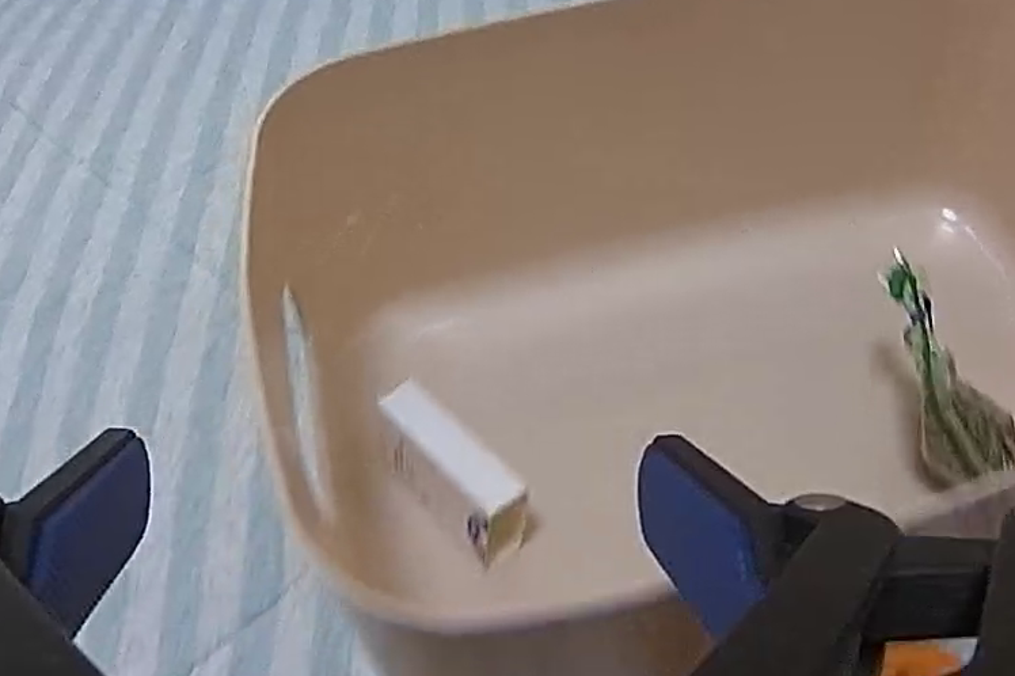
Input: Would turning the camera right swing it away from or toward the tan plastic basket at pixel [669, 82]?
Output: toward
Input: Suppose the robot wants the tan plastic basket at pixel [669, 82] to leave its view as fast as possible. Should it rotate the camera left or right?
Output: left
